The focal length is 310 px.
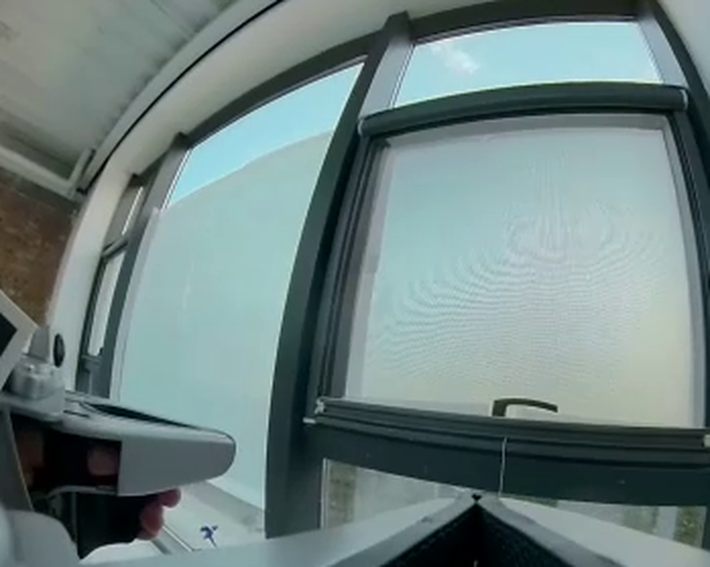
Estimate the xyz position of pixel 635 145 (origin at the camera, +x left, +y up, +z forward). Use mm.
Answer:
(-623, 383, 520)

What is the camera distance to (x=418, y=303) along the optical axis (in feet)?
2.251

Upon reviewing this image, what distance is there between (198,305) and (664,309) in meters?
1.437

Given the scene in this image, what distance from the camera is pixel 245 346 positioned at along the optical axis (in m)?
0.962

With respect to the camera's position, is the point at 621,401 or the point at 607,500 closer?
the point at 607,500

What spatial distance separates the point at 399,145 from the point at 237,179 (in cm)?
77.7

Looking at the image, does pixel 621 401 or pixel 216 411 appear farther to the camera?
pixel 216 411

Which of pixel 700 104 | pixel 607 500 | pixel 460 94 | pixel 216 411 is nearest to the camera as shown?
pixel 607 500

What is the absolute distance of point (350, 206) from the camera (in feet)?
2.648

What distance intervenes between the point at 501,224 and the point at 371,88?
62.0 centimetres

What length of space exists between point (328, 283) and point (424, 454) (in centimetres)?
43.6

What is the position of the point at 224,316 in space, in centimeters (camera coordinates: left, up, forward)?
(44.1, -9.7, 108.0)

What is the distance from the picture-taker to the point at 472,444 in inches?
17.64

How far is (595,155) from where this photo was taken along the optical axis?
0.571 meters

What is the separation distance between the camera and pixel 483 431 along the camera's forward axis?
45.1 cm

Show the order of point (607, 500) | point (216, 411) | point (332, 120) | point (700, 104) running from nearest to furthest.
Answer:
point (607, 500)
point (700, 104)
point (216, 411)
point (332, 120)

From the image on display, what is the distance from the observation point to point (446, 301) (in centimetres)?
64.8

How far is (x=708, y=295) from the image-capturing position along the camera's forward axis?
0.289m

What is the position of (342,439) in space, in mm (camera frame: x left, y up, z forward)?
(41, -318, 603)

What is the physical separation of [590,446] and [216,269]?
4.185ft

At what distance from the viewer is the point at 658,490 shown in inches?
9.44

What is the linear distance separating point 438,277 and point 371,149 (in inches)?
16.99
